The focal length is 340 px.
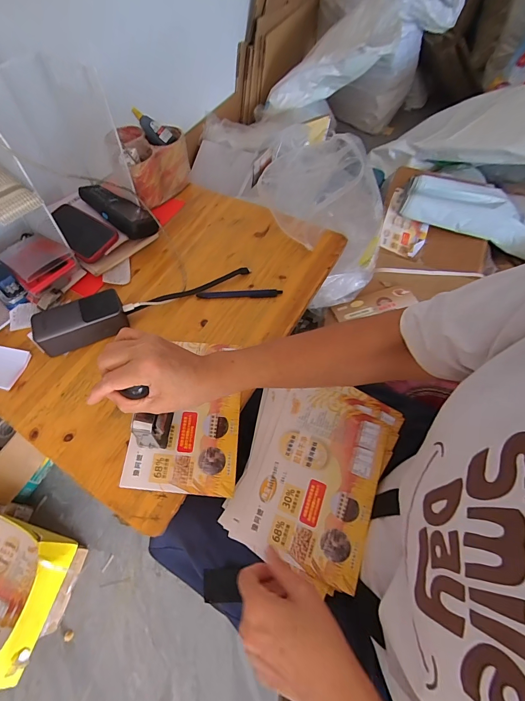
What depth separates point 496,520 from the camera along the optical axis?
23.0cm

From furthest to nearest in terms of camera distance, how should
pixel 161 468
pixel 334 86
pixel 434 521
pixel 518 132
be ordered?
1. pixel 334 86
2. pixel 518 132
3. pixel 161 468
4. pixel 434 521

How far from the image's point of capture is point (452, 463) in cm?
28.3

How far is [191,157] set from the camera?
4.090ft

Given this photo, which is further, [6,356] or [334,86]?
[334,86]

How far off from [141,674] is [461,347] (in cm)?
87.2

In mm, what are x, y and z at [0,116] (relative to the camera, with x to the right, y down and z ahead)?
(-466, -412, 525)

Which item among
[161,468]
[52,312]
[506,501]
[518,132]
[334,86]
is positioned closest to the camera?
[506,501]

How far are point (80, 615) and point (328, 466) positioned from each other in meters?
0.720

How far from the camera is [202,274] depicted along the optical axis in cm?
58.0

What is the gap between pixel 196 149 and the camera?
1.239 metres

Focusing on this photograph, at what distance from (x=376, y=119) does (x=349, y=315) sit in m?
1.346

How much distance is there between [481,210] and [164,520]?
44.35 inches

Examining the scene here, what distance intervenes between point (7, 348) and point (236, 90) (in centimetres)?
140.1

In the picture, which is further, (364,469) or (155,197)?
(155,197)

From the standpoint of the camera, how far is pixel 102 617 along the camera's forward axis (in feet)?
2.390

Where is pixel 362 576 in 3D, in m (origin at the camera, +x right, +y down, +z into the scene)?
(0.102, 0.247, 0.394)

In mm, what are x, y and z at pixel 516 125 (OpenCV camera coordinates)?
(709, -652, 1086)

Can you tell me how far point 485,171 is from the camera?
135.4 cm

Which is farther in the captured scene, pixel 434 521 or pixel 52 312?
pixel 52 312

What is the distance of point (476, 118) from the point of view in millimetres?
1162

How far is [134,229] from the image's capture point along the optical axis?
1.780 feet

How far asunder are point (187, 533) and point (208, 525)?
2.7 centimetres
